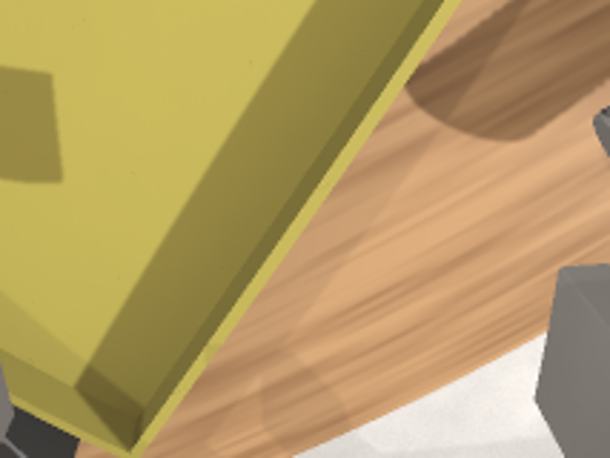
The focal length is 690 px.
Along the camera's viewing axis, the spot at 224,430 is 0.178m out.
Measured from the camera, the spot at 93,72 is 0.134m away.
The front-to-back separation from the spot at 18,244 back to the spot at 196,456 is 0.032m.
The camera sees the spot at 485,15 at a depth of 0.137m.
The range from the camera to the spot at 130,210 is 0.147m.
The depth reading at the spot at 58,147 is 0.140m.
